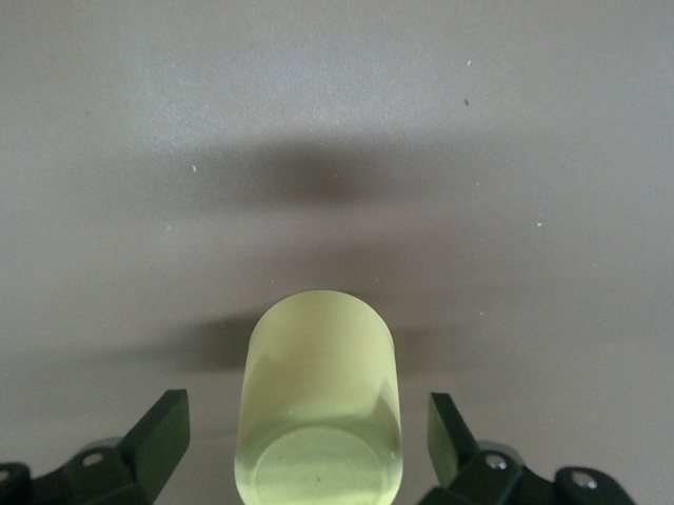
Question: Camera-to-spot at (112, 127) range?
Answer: 18.1 centimetres

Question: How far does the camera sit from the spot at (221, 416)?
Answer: 21.9 centimetres

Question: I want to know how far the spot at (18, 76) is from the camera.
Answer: 17.5 centimetres

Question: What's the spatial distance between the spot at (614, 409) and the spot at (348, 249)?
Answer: 17.8 centimetres

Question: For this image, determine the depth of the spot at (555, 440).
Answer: 23.1 centimetres

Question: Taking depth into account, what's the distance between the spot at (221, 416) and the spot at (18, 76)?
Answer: 18.6 centimetres

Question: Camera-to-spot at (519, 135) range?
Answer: 18.9 centimetres

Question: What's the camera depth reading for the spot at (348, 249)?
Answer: 19.9 centimetres

